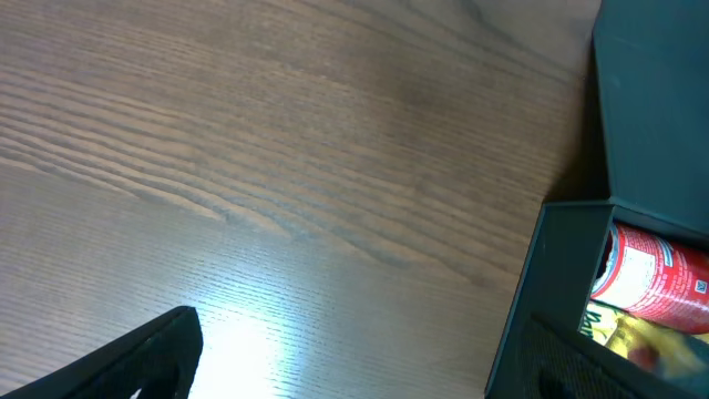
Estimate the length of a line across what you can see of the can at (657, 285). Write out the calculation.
Physical size ≈ 6.0 cm
Edge pixels: (646, 320), (672, 243)
Size in the image = sqrt((672 - 646)^2 + (320 - 243)^2) = 81 px
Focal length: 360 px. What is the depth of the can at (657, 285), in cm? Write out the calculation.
Depth = focal length * physical size / size in the image = 360 * 6.0 / 81 = 26.7 cm
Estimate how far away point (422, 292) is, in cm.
31.4
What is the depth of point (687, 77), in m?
0.324
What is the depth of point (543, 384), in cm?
8.3
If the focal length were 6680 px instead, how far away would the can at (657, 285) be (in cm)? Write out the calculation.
Depth = focal length * physical size / size in the image = 6680 * 6.0 / 81 = 494.8 cm
